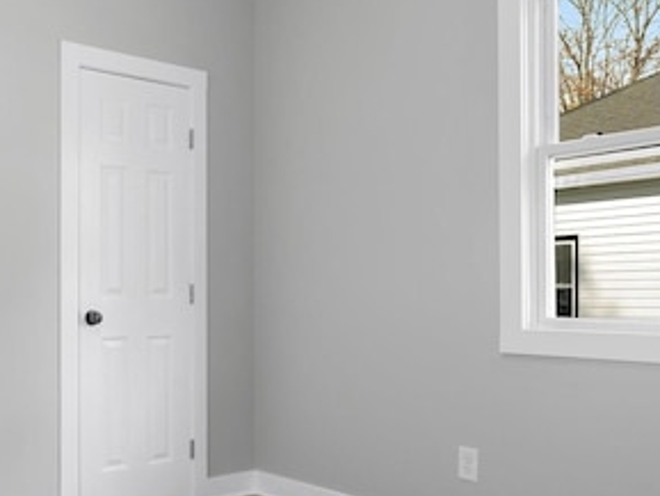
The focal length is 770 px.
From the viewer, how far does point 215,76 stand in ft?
13.2

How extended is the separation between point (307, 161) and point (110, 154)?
3.23 ft

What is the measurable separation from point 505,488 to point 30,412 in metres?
1.97

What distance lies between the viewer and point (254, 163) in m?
4.20

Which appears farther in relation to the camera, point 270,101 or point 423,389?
point 270,101

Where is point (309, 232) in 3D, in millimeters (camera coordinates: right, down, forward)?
(-120, -75, 3879)

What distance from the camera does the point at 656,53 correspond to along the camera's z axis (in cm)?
292

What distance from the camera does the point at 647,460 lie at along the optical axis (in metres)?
2.69

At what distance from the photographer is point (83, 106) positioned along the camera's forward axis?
135 inches

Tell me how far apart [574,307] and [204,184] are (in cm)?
185

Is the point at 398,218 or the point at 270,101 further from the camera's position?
the point at 270,101

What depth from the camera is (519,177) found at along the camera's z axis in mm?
3068

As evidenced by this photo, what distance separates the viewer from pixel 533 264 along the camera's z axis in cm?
308

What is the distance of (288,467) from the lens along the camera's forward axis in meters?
3.90

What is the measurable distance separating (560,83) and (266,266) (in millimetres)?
1705

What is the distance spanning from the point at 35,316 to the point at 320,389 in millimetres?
1423

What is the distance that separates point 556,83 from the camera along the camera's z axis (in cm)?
313

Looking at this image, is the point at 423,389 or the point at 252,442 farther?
the point at 252,442

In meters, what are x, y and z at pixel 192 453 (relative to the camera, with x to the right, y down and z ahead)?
(-0.70, 1.05, 3.78)

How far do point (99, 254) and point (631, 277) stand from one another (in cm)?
218

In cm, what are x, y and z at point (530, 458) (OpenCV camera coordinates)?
(72, 79, 297)
